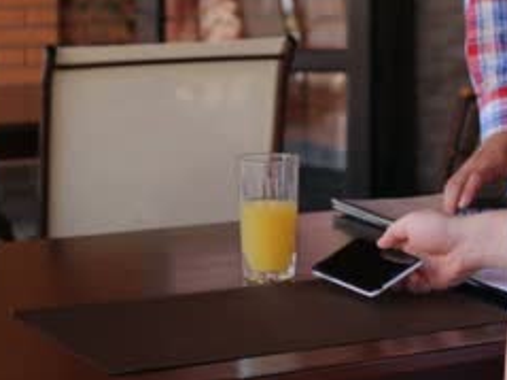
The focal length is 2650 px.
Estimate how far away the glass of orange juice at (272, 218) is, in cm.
329.4
